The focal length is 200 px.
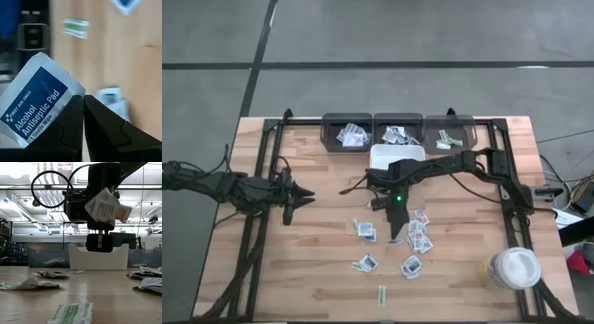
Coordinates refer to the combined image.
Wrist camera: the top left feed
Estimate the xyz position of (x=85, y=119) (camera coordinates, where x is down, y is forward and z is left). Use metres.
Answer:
(0.017, 0.094, -0.002)

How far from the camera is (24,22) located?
0.335 m

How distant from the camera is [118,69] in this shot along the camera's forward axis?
0.806 ft

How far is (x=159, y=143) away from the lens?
0.063 meters

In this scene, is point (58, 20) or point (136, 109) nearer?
point (136, 109)

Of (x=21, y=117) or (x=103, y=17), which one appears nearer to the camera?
(x=21, y=117)

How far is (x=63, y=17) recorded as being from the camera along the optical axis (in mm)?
322

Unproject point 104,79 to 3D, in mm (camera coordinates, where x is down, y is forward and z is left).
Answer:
(-2, 272, -30)

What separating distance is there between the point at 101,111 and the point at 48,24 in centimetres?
29.1

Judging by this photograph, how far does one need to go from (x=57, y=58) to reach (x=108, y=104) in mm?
154

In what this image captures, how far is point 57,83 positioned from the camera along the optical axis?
0.120m

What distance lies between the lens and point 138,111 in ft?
0.763

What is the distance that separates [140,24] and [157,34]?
21mm

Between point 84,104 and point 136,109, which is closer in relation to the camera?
point 84,104

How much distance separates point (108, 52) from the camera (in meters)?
0.254

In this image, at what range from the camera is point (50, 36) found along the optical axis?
357mm

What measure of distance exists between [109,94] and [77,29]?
4.16 inches
